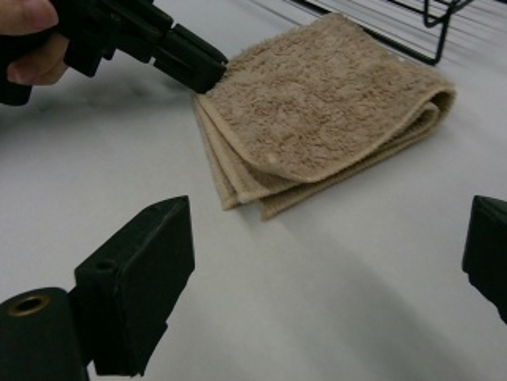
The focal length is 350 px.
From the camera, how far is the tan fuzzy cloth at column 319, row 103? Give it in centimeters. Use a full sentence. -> The distance from the camera to the tan fuzzy cloth at column 319, row 103 is 19.7 cm.
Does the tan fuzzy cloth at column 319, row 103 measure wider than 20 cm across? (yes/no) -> no
